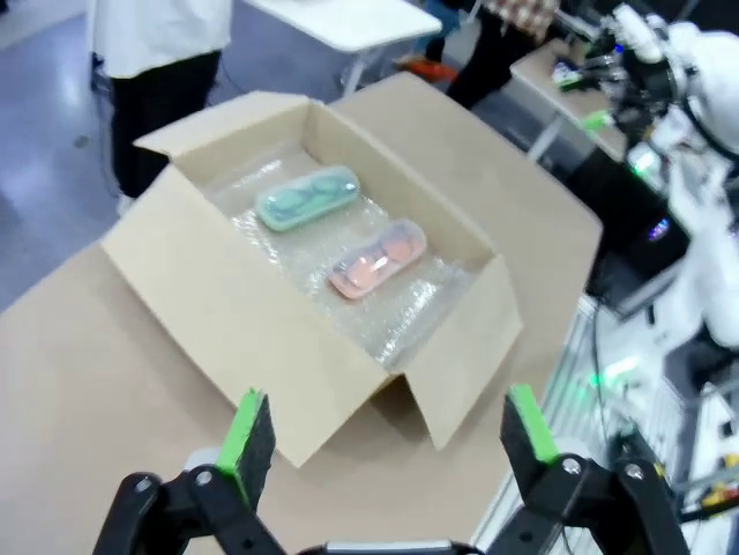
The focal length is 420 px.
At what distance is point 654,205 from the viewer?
156.6 centimetres

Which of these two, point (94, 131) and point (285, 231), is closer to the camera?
point (285, 231)

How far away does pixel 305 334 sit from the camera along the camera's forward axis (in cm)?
40.0

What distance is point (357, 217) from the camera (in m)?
0.609

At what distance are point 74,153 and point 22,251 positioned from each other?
0.551 m

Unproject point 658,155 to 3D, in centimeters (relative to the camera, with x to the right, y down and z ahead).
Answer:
(130.2, -57.6, 150.3)

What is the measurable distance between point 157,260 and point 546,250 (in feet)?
2.182

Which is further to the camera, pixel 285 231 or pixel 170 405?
pixel 285 231

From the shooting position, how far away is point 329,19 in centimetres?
100.5

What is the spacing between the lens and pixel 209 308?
0.404 metres

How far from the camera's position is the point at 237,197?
554 millimetres

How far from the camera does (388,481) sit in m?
0.437

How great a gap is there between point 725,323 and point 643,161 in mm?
1262

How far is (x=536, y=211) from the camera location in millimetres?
808

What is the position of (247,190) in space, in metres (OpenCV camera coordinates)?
(-0.171, -0.132, 0.564)

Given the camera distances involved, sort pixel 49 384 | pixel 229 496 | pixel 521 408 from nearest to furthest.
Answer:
pixel 229 496
pixel 521 408
pixel 49 384

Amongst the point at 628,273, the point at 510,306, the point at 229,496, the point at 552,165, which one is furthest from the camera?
the point at 552,165

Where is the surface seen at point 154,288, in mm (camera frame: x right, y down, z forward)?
(-230, 5, 409)

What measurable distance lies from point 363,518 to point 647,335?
2.269 ft

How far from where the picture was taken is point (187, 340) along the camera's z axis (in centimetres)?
39.7

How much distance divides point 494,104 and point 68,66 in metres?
2.906

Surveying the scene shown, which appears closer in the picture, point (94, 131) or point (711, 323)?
point (711, 323)

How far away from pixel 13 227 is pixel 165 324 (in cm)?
149.8
